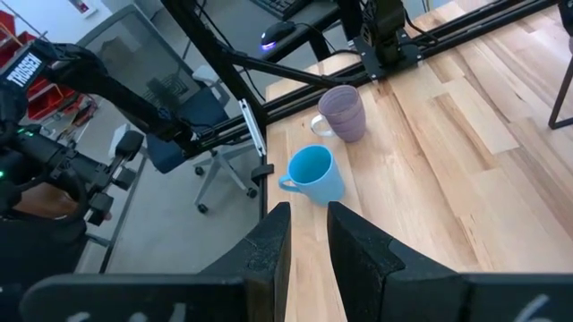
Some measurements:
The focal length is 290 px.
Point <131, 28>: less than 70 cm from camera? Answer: no
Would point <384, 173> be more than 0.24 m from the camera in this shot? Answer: yes
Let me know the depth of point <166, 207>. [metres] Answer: I'd say 2.184 m.
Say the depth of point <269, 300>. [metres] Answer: The camera is 0.063 m from point <269, 300>.
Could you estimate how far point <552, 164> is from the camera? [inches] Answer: Point <552, 164> sits about 17.0 in away.
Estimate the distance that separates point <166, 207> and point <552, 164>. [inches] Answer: The distance is about 86.8 in.
